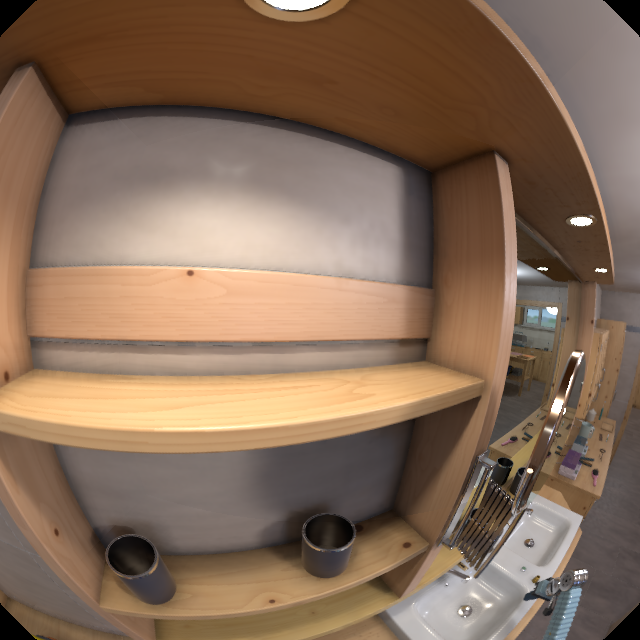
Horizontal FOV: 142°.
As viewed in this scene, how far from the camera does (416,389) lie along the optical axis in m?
0.251

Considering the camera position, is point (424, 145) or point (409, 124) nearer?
point (409, 124)

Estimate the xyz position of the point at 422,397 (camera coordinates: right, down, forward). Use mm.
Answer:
(100, 75, 229)

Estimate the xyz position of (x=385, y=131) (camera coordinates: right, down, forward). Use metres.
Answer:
(0.085, -0.244, 0.264)

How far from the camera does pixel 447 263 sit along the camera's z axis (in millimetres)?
342

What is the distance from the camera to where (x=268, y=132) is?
0.249m

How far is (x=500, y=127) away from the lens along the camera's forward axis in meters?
0.191

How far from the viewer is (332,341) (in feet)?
1.033

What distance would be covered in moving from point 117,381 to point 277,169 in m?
0.287

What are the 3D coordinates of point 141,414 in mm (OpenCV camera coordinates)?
(-130, 69, 147)

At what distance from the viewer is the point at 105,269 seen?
19.0cm

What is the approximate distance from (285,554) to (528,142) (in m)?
0.698

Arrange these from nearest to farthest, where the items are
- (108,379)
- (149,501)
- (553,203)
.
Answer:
(108,379) < (149,501) < (553,203)

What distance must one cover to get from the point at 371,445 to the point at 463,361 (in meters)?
0.188

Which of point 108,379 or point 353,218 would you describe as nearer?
point 108,379

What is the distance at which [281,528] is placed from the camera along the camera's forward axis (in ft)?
1.038

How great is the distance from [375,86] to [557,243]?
737 mm

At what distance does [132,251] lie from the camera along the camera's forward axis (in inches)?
8.25

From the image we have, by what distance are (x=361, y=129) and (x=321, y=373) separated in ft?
1.033

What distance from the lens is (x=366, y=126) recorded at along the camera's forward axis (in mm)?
259

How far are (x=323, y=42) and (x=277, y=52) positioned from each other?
4.3 cm

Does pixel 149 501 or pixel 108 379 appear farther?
pixel 149 501

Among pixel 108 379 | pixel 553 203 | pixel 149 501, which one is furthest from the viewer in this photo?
pixel 553 203
